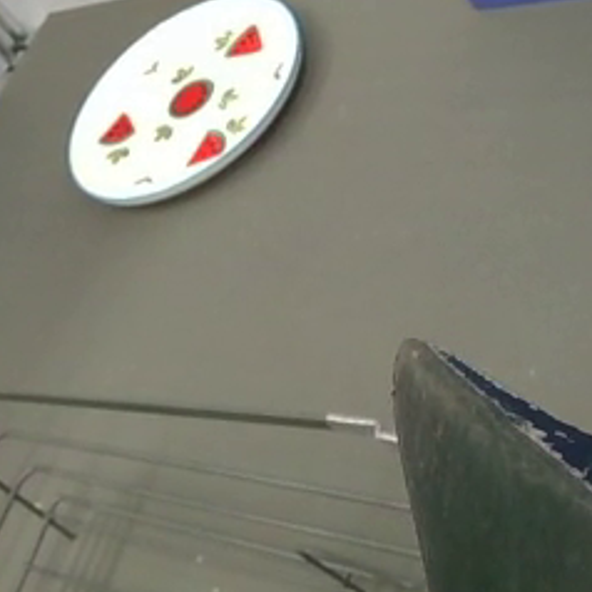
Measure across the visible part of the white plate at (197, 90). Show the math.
Actual span ≈ 20.5 cm
Edges: (83, 191), (289, 10)
Span in pixels = sqrt((289 - 83)^2 + (191 - 10)^2) = 274 px
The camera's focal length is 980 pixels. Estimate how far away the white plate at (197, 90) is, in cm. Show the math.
Distance = focal length * actual span / span in pixels = 980 * 20.5 / 274 = 73.3 cm
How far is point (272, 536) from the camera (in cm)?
48.5
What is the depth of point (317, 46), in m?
0.708
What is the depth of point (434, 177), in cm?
56.6
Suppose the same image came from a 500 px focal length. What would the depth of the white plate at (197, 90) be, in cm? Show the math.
Distance = focal length * actual span / span in pixels = 500 * 20.5 / 274 = 37.4 cm
